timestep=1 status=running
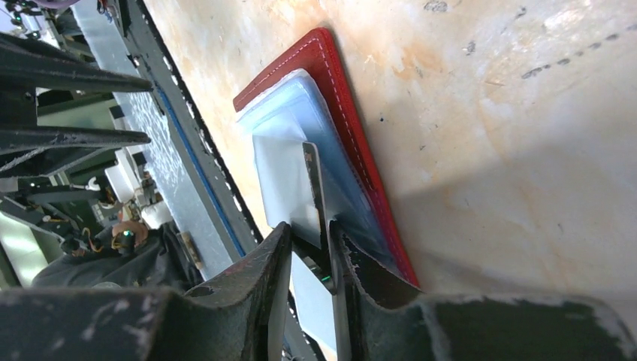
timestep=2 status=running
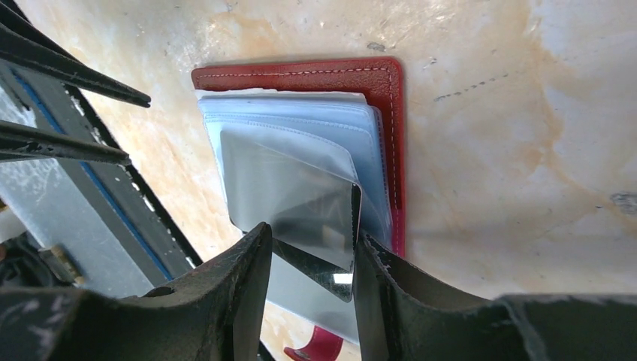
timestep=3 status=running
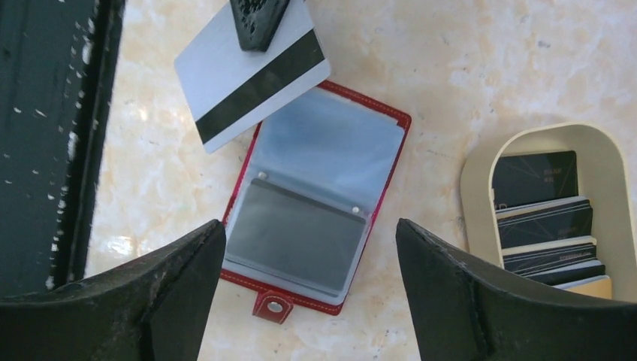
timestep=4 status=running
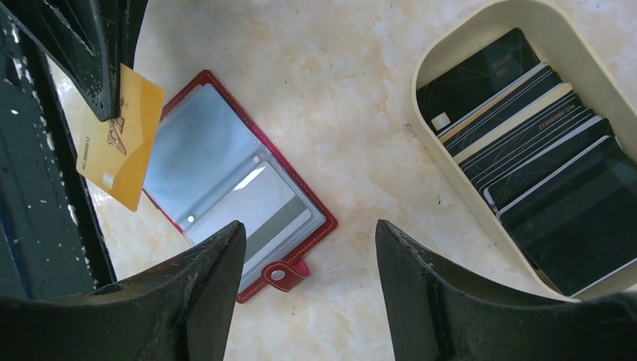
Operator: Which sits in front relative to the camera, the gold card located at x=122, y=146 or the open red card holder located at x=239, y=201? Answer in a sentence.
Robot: For the gold card located at x=122, y=146 versus the open red card holder located at x=239, y=201, closer to the camera is the gold card.
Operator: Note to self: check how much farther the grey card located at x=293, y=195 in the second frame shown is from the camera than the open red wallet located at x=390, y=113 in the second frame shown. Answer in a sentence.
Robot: Behind the open red wallet located at x=390, y=113 in the second frame shown, at a greater camera distance, sits the grey card located at x=293, y=195 in the second frame shown, by 2.5 cm.
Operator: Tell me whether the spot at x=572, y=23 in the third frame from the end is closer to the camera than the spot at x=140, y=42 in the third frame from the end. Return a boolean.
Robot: true
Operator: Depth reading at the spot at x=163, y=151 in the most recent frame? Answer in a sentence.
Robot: The depth of the spot at x=163, y=151 in the most recent frame is 25.2 cm.
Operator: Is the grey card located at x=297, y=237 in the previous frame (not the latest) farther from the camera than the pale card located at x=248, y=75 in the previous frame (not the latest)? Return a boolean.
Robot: true
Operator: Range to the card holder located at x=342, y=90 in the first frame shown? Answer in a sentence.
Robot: Looking through the camera, the card holder located at x=342, y=90 in the first frame shown is about 10.9 cm away.
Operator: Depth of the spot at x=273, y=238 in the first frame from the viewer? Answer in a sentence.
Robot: From where the picture was taken, the spot at x=273, y=238 in the first frame is about 11.8 cm away.
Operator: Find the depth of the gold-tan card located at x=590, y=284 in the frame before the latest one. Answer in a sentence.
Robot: The camera is separated from the gold-tan card located at x=590, y=284 in the frame before the latest one by 23.3 cm.
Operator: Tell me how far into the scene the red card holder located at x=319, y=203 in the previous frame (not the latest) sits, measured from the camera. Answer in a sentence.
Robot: The red card holder located at x=319, y=203 in the previous frame (not the latest) has a depth from the camera of 22.7 cm.
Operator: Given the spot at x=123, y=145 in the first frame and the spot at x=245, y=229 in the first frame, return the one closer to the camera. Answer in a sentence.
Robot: Depth-wise, of the spot at x=123, y=145 in the first frame and the spot at x=245, y=229 in the first frame, the nearer is the spot at x=123, y=145 in the first frame.
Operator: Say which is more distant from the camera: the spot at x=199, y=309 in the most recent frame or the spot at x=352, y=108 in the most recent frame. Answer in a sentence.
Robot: Between the spot at x=199, y=309 in the most recent frame and the spot at x=352, y=108 in the most recent frame, the object deeper in the scene is the spot at x=352, y=108 in the most recent frame.
